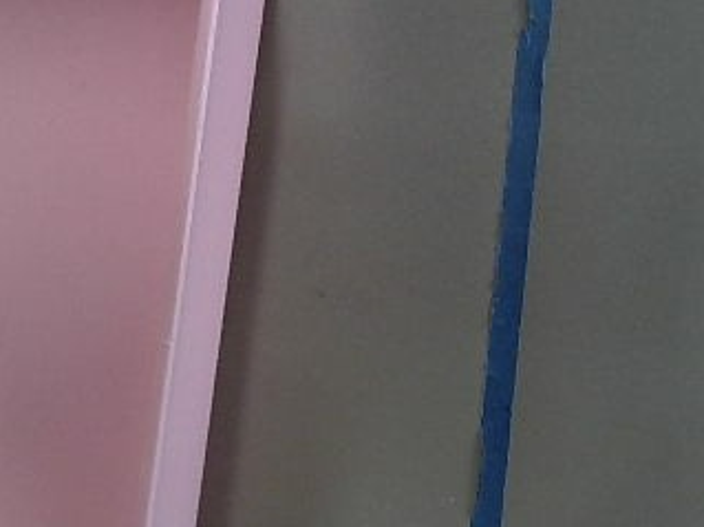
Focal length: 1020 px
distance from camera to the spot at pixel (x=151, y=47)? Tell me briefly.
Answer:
Roughly 34.4 cm from the viewpoint.
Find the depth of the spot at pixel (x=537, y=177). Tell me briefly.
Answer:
33.6 cm.
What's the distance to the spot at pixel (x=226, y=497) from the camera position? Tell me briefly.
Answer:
Approximately 34.4 cm.
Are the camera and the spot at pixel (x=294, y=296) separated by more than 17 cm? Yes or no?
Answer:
Yes
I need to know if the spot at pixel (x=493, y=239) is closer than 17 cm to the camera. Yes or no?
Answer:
No
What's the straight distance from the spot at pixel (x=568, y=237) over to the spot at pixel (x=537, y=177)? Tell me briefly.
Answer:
About 2.2 cm.
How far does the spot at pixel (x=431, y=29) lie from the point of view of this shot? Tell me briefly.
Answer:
33.9 cm, roughly.
